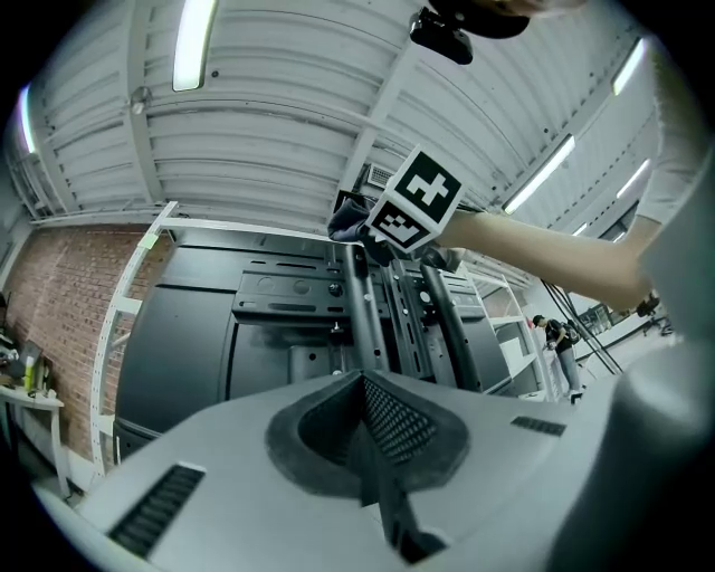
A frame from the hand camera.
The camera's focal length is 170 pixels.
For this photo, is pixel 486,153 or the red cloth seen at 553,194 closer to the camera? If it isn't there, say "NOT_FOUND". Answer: NOT_FOUND
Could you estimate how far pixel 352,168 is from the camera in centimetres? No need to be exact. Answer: 123 cm
